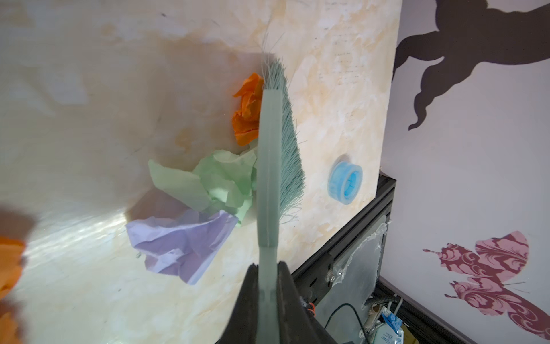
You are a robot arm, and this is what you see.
In camera coordinates, the table near (74, 89) has a depth of 8.8 cm.
Of the spot at pixel (157, 31) and the spot at pixel (493, 21), the one sitting further away is the spot at pixel (493, 21).
The range from the camera to the spot at pixel (447, 228) is 34.4 cm.
The Euclidean distance from the table near (74, 89) to the spot at pixel (493, 21) measures 41.3 cm.
The range from the camera to the spot at pixel (309, 75) is 17.5 cm.
The distance from the camera to the spot at pixel (137, 132) is 10.7 cm.
